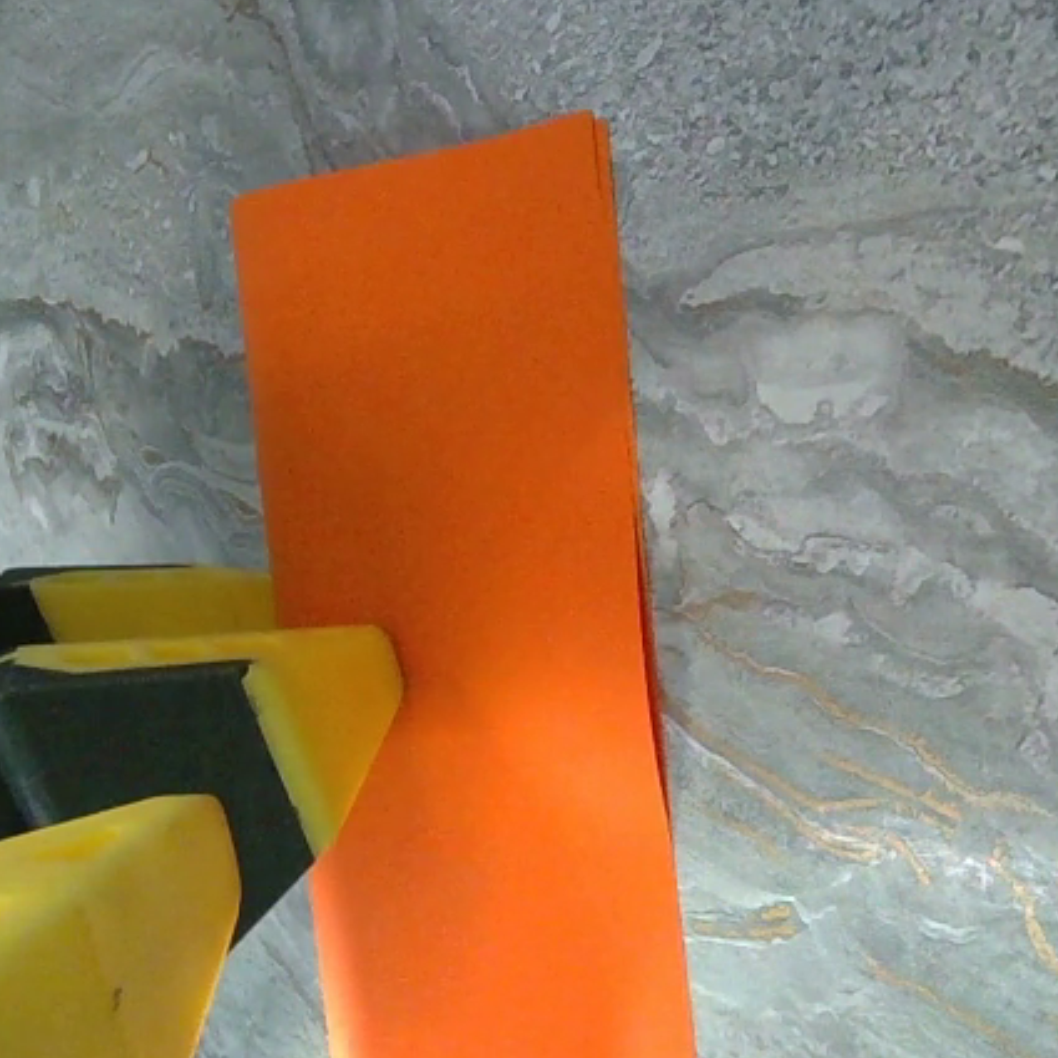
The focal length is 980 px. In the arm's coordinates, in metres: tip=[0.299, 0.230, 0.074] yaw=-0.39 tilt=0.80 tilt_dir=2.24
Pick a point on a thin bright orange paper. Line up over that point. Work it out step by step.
Thin bright orange paper: at (434, 317)
Going straight down, the gripper lands at: (923, 693)
Offset right in the image ≈ -0.093 m
Offset up in the image ≈ 0.058 m
Image right, in the arm's axes = (cos(yaw), sin(yaw)) = (cos(-0.39), sin(-0.39)) = (0.925, -0.380)
Image up, in the arm's axes = (-sin(yaw), cos(yaw)) = (0.380, 0.925)
Move = offset right · image right + offset up · image up = -0.093 · (0.925, -0.380) + 0.058 · (0.380, 0.925) = (-0.064, 0.089) m
New position = tip + move = (0.299, 0.230) + (-0.064, 0.089) = (0.235, 0.319) m
Length of the move = √((-0.064)² + 0.089²) = 0.110 m
Lined up already (within 0.02 m)? 0.110 ≥ 0.02, so no
